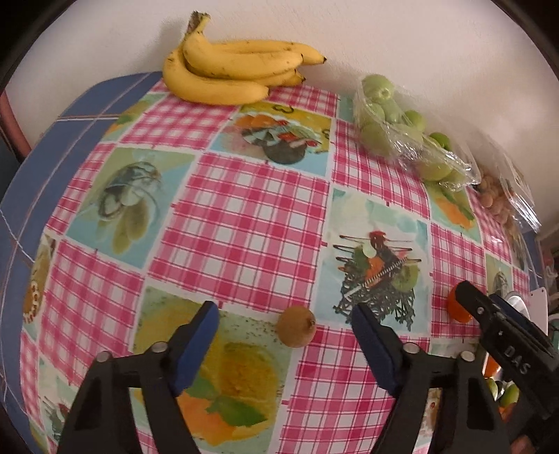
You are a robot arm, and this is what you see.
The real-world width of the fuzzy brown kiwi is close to 0.025 m.
